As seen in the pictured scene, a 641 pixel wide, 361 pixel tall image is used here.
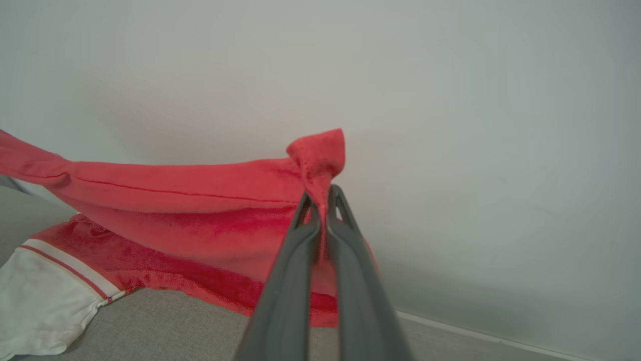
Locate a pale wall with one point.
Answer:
(475, 150)

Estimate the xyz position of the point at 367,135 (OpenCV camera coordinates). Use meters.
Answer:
(0.050, -0.044, 0.256)

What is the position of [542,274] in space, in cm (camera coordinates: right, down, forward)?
(30.6, 13.5, 32.4)

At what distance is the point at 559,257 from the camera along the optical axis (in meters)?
0.30

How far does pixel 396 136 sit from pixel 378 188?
0.241ft

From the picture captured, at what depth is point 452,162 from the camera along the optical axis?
9.99 inches

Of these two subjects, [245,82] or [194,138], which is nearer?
[245,82]

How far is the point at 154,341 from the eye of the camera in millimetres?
212

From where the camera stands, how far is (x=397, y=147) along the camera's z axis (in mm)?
257

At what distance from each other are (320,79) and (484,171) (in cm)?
19.1

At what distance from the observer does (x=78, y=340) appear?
207 millimetres

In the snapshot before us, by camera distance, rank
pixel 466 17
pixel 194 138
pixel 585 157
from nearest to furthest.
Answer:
pixel 466 17, pixel 585 157, pixel 194 138

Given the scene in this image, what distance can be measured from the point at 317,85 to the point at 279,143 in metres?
0.08

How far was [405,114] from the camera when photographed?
0.767 ft

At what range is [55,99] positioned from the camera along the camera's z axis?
0.33m

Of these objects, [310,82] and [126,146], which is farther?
[126,146]

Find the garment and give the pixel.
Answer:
(190, 210)

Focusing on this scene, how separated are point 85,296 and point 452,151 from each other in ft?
1.33

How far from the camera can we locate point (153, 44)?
0.25 m
